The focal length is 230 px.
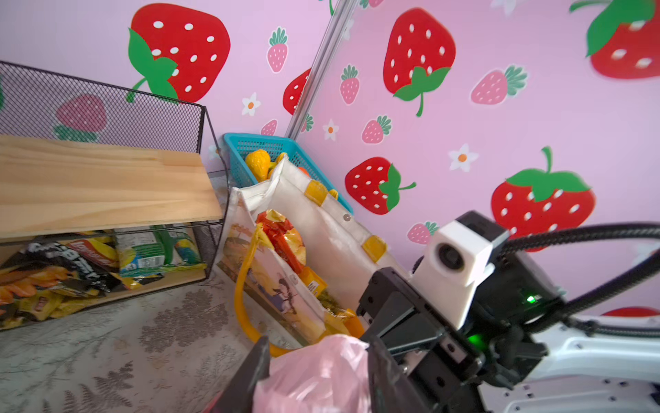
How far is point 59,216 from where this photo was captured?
0.833 feet

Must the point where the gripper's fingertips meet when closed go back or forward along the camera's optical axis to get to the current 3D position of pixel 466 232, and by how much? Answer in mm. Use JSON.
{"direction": "forward", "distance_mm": 64}

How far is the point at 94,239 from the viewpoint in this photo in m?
0.360

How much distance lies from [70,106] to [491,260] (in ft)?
1.955

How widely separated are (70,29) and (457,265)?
548 mm

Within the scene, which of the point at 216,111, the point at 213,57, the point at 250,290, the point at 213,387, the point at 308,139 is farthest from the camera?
the point at 308,139

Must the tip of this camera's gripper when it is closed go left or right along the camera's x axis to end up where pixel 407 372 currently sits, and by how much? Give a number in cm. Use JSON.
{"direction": "right", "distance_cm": 7.2}

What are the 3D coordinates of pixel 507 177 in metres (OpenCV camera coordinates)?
(0.438, -0.086, 0.537)

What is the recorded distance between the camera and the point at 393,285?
21.1cm

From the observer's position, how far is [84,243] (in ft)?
1.137

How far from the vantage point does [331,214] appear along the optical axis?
0.439m

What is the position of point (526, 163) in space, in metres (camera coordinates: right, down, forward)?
(0.459, -0.111, 0.511)

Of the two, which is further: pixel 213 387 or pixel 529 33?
pixel 529 33

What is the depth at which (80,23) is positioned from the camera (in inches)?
12.83

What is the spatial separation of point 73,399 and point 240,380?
391mm

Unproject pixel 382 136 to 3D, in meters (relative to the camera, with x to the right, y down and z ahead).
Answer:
(0.182, -0.220, 0.674)

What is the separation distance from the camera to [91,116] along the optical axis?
39.9 centimetres

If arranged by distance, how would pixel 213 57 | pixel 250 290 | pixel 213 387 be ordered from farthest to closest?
1. pixel 213 57
2. pixel 250 290
3. pixel 213 387

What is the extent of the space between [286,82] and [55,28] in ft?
1.524

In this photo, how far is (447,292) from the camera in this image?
0.181m

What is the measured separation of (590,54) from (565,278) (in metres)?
0.430

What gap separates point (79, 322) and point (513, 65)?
2.885 ft

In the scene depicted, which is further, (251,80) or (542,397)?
(251,80)

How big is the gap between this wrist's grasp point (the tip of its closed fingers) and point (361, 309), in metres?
0.159

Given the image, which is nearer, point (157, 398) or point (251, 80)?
point (157, 398)

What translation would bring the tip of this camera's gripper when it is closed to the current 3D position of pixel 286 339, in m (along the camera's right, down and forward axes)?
(-0.065, 0.173, 0.359)

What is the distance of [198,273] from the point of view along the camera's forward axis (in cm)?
44.2
